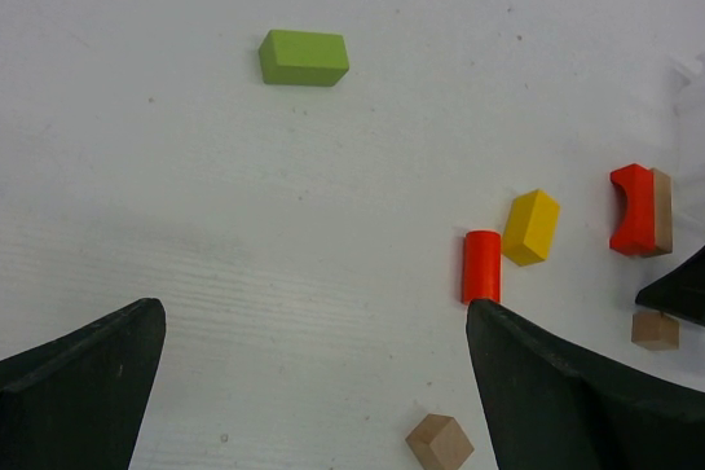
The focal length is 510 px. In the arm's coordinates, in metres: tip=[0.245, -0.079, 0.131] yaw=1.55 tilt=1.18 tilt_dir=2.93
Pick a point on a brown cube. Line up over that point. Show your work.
Brown cube: at (440, 444)
Going straight down, the gripper lands at: (214, 365)
Gap right in the picture ~ 0.126 m
Gap up in the picture ~ -0.042 m
Picture right, in the arm's axes = (cos(yaw), sin(yaw)) = (cos(1.55), sin(1.55)) = (0.021, 1.000)
Picture up, in the arm's axes = (-sin(yaw), cos(yaw)) = (-1.000, 0.021)
Move = gap right * picture right + gap up * picture up = 0.126 * (0.021, 1.000) + (-0.042) * (-1.000, 0.021) = (0.045, 0.125) m
Target = tip + move = (0.245, -0.079) + (0.045, 0.125) = (0.290, 0.046) m
Distance to move = sqrt(0.045**2 + 0.125**2) = 0.133 m
Lined up already (within 0.02 m)? 0.133 >= 0.02, so no
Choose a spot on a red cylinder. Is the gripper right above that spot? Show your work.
Red cylinder: at (483, 244)
Going straight down, the gripper lands at: (214, 365)
Gap right in the picture ~ 0.170 m
Gap up in the picture ~ 0.084 m
Picture right, in the arm's axes = (cos(yaw), sin(yaw)) = (cos(1.55), sin(1.55)) = (0.021, 1.000)
Picture up, in the arm's axes = (-sin(yaw), cos(yaw)) = (-1.000, 0.021)
Move = gap right * picture right + gap up * picture up = 0.170 * (0.021, 1.000) + 0.084 * (-1.000, 0.021) = (-0.080, 0.172) m
Target = tip + move = (0.245, -0.079) + (-0.080, 0.172) = (0.165, 0.093) m
Distance to move = sqrt((-0.080)**2 + 0.172**2) = 0.190 m
Lined up (within 0.02 m)? 0.190 >= 0.02, so no
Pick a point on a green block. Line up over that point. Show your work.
Green block: at (296, 58)
Going straight down, the gripper lands at: (214, 365)
Gap right in the picture ~ 0.029 m
Gap up in the picture ~ 0.176 m
Picture right, in the arm's axes = (cos(yaw), sin(yaw)) = (cos(1.55), sin(1.55)) = (0.021, 1.000)
Picture up, in the arm's axes = (-sin(yaw), cos(yaw)) = (-1.000, 0.021)
Move = gap right * picture right + gap up * picture up = 0.029 * (0.021, 1.000) + 0.176 * (-1.000, 0.021) = (-0.175, 0.033) m
Target = tip + move = (0.245, -0.079) + (-0.175, 0.033) = (0.070, -0.046) m
Distance to move = sqrt((-0.175)**2 + 0.033**2) = 0.178 m
Lined up already (within 0.02 m)? 0.178 >= 0.02, so no
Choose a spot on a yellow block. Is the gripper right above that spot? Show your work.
Yellow block: at (532, 218)
Going straight down, the gripper lands at: (214, 365)
Gap right in the picture ~ 0.211 m
Gap up in the picture ~ 0.105 m
Picture right, in the arm's axes = (cos(yaw), sin(yaw)) = (cos(1.55), sin(1.55)) = (0.021, 1.000)
Picture up, in the arm's axes = (-sin(yaw), cos(yaw)) = (-1.000, 0.021)
Move = gap right * picture right + gap up * picture up = 0.211 * (0.021, 1.000) + 0.105 * (-1.000, 0.021) = (-0.101, 0.213) m
Target = tip + move = (0.245, -0.079) + (-0.101, 0.213) = (0.144, 0.134) m
Distance to move = sqrt((-0.101)**2 + 0.213**2) = 0.236 m
Lined up (within 0.02 m)? 0.236 >= 0.02, so no
